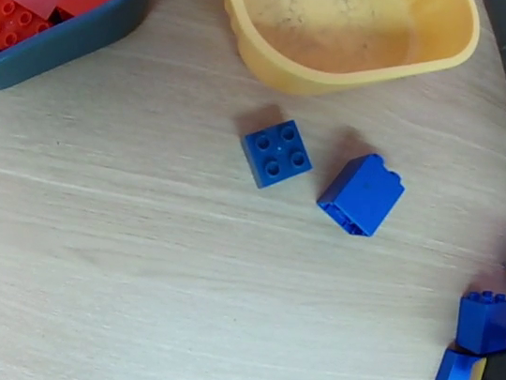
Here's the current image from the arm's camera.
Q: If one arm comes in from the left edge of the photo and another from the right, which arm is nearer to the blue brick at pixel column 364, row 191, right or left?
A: right
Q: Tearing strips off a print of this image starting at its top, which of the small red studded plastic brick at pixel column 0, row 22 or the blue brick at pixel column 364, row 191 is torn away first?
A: the small red studded plastic brick
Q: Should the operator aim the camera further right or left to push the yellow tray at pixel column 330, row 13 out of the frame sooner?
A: left
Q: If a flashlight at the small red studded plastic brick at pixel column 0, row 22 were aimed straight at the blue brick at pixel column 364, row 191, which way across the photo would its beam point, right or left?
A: right
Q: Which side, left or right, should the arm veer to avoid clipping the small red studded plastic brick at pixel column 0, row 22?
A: right
